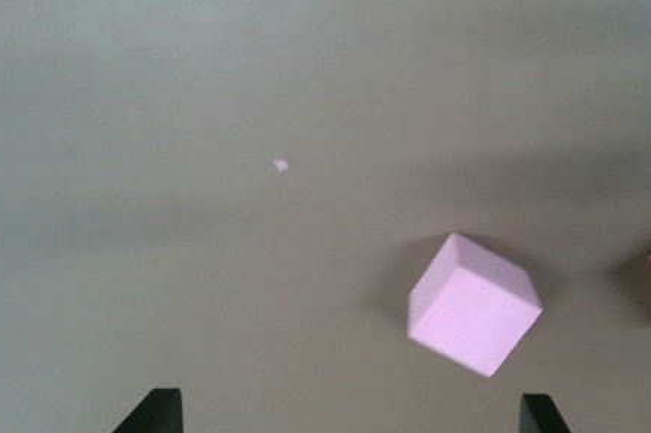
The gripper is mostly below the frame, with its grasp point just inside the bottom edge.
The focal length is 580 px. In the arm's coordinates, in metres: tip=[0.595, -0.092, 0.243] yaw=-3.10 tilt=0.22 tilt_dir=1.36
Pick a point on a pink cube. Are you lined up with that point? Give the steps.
Pink cube: pixel (472, 305)
Going straight down, the gripper lands at: (391, 189)
Error right in the image ≈ 0.053 m
Error up in the image ≈ -0.059 m
Image right, in the arm's axes = (cos(yaw), sin(yaw)) = (cos(-3.10), sin(-3.10)) = (-0.999, -0.042)
Image up, in the arm's axes = (-sin(yaw), cos(yaw)) = (0.042, -0.999)
Move = error right × image right + error up × image up = 0.053 × (-0.999, -0.042) + (-0.059) × (0.042, -0.999) = (-0.055, 0.057) m
Goal = tip + move = (0.595, -0.092) + (-0.055, 0.057) = (0.540, -0.035) m
Distance to move = √((-0.055)² + 0.057²) = 0.079 m
Lined up (within 0.02 m)? 0.079 ≥ 0.02, so no
